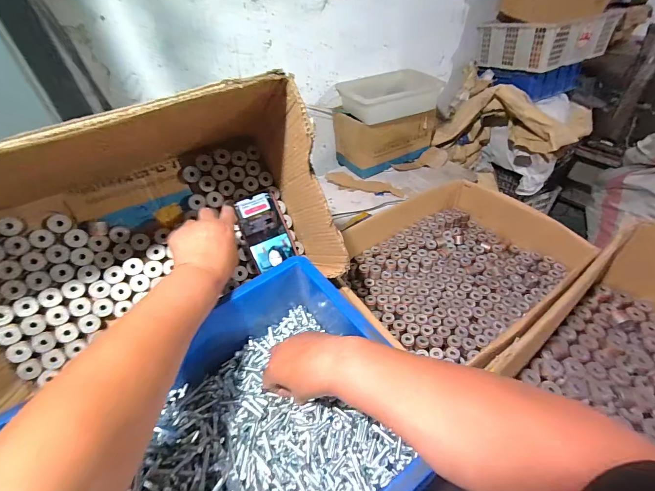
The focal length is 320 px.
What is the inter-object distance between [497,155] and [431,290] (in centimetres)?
121.9

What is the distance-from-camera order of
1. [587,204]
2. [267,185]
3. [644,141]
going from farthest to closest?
[587,204] > [644,141] > [267,185]

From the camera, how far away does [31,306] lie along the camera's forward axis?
477 mm

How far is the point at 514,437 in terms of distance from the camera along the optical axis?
24.3 cm

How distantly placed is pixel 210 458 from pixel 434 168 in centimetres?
127.3

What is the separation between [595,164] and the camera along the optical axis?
73.31 inches

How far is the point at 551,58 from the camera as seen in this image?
1.274 m

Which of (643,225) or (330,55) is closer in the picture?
(643,225)

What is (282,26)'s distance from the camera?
1.020 m

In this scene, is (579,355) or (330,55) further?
(330,55)

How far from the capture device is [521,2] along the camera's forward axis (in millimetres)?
1242

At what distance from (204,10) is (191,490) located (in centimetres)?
104.7

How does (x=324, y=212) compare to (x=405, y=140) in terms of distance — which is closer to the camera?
(x=324, y=212)

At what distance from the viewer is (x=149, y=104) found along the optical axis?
33.9 centimetres

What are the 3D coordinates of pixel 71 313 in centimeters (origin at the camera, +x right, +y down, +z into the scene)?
(-38.5, 10.3, 49.9)

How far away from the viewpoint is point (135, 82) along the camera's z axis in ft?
2.933

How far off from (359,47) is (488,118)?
72.8 cm

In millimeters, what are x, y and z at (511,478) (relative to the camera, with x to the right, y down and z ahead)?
(135, 171, 234)

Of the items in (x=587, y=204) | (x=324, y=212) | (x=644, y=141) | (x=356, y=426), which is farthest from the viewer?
(x=587, y=204)

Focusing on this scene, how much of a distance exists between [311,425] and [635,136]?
7.586 feet

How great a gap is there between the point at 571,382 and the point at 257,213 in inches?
25.31

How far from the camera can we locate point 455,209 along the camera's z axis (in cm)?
81.1

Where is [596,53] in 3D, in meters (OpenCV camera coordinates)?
(1.244, -0.887, 1.461)
